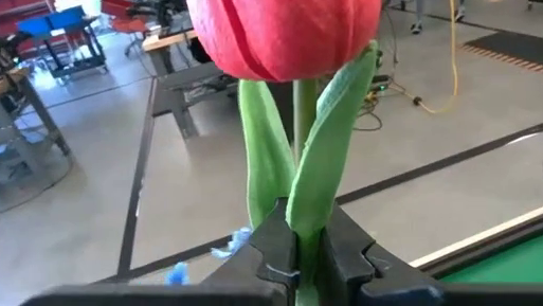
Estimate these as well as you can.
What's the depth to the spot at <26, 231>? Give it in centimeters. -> 224.0cm
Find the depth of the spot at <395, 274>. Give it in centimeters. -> 6.0cm
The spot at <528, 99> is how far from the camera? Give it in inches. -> 88.6in
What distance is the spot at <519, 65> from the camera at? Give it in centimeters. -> 265.0cm
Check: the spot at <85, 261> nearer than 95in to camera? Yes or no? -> yes
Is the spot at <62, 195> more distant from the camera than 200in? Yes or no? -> no
